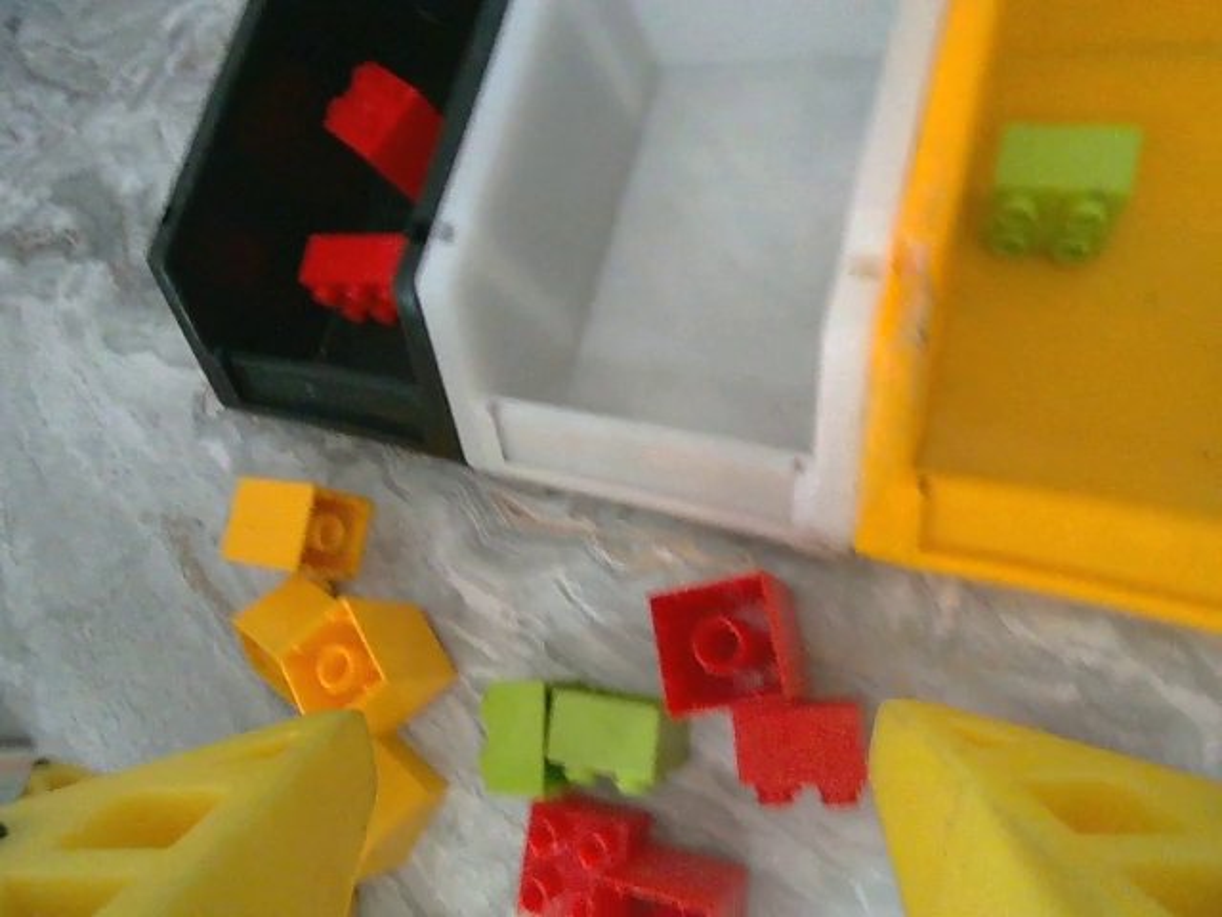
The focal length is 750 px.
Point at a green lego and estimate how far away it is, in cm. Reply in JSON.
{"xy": [1066, 176], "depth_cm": 18.8}
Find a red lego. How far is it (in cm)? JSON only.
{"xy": [728, 639], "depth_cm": 19.3}
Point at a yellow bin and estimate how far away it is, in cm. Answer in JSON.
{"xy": [1045, 434], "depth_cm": 20.5}
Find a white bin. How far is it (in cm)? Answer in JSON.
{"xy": [659, 253], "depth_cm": 26.7}
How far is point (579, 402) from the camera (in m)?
0.265
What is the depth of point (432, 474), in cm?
28.5
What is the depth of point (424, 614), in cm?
27.1
